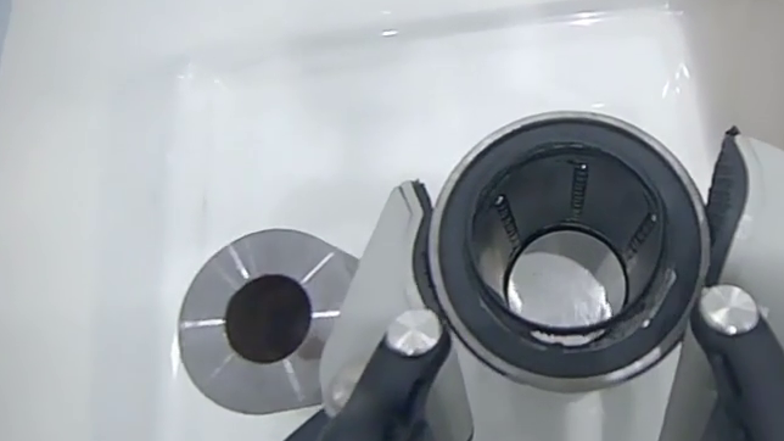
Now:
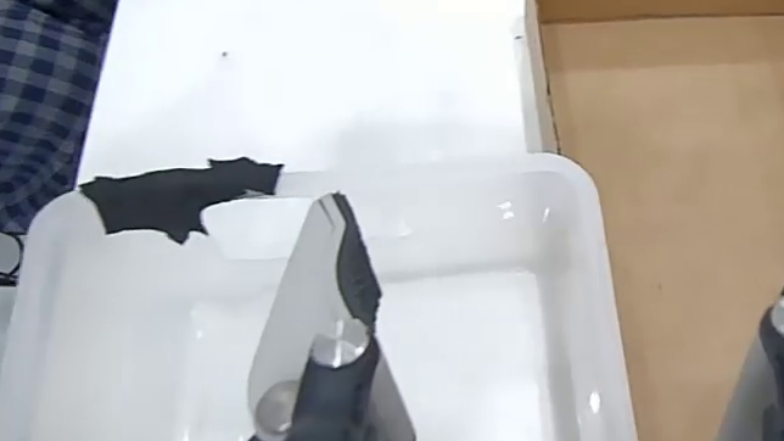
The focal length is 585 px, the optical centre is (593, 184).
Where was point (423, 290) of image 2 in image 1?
[513, 40]
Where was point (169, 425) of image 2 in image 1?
[161, 238]
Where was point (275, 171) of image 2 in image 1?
out of view
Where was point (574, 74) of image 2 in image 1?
out of view
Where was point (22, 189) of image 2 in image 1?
hidden
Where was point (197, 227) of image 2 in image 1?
out of view
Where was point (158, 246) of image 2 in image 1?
out of view
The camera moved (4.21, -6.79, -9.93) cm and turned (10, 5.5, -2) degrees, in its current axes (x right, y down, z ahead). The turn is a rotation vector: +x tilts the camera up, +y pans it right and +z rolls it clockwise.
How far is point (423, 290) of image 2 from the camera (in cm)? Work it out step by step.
Match in image 1: (513, 40)
Lens distortion: small
Without the rotation = (513, 40) rotated by (-10, -5.5, 2) degrees = (461, 140)
Parallax in y = 140 - 290 = -150 px
Pixels from centre = 140 - 184 = -44 px
Depth = (focal length * move down - pixels from centre * move ahead) / parallax = (585 * (-6.79) - (-44) * (-9.93)) / (-150) = (-3972.15 - 436.92) / (-150) = -4409.07 / (-150) = 29.4 cm
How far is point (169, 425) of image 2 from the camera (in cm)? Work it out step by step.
Match in image 1: (161, 238)
Lens distortion: too large to triangulate
Depth ~ 25.4 cm
